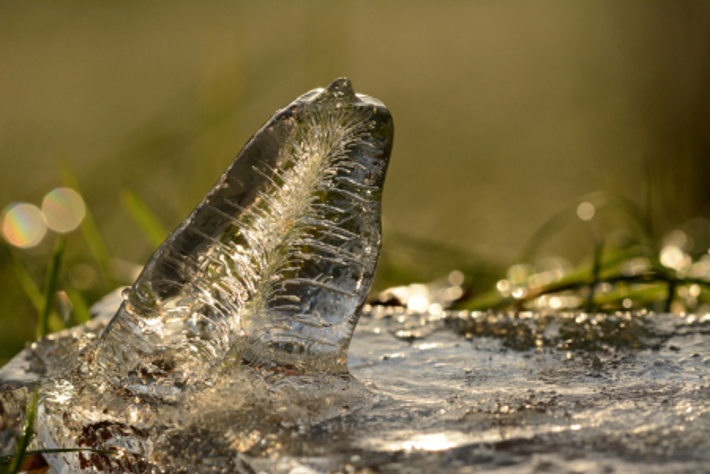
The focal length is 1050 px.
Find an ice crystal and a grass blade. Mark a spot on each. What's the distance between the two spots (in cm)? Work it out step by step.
Ice crystal: pixel (264, 253), depth ~ 16.3 cm
Grass blade: pixel (90, 229), depth ~ 24.8 cm
Difference across the image ~ 4.9 cm
Depth difference = 24.8 - 16.3 = 8.5 cm
Straight-line distance = sqrt(difference across the image**2 + depth difference**2) = sqrt(4.9**2 + 8.5**2) = 9.8 cm
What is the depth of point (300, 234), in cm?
16.3
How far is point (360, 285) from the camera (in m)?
0.16
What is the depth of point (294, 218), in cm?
16.3
